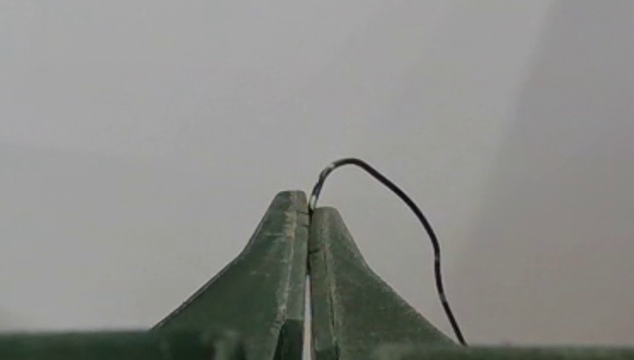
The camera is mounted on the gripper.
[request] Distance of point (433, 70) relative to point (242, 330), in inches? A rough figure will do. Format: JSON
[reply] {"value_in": 31}
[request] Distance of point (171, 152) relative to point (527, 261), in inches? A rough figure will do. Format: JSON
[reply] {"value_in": 18}
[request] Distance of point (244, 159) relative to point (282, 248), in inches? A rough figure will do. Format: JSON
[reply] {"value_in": 26}
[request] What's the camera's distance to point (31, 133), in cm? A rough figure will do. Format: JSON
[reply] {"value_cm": 70}
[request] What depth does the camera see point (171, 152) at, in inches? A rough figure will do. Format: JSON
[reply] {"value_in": 30}
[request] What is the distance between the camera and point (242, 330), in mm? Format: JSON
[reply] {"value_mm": 83}
